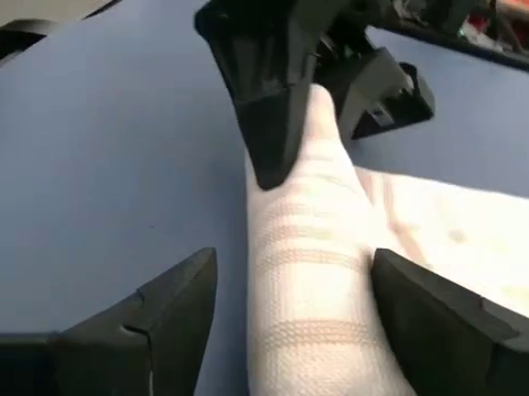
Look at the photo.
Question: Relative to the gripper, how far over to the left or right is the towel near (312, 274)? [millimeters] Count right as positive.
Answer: +3

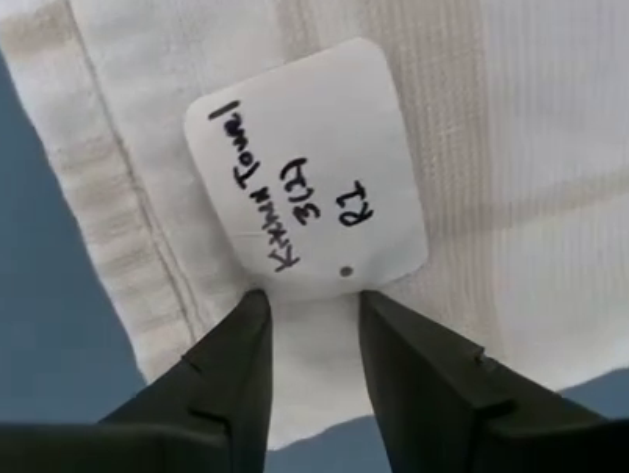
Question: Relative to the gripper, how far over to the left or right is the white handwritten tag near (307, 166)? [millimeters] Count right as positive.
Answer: -2

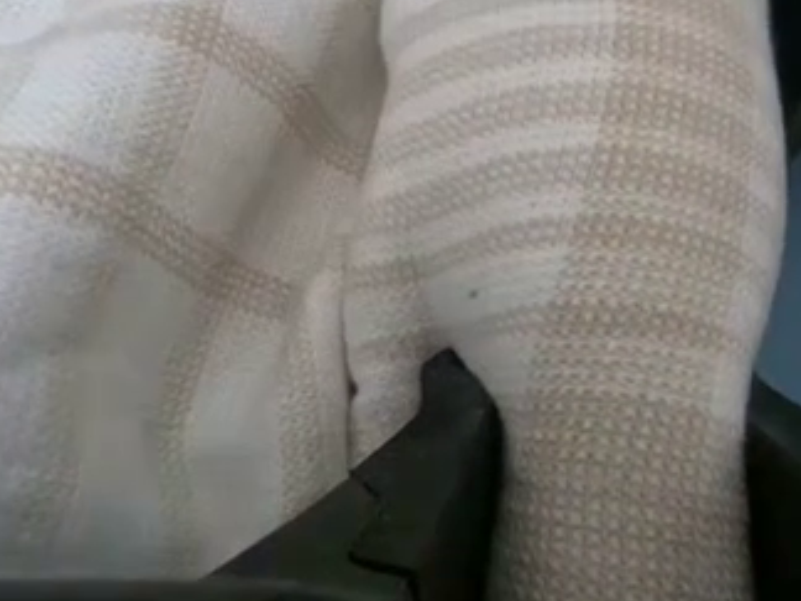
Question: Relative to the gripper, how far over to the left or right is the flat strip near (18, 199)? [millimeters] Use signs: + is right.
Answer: -69

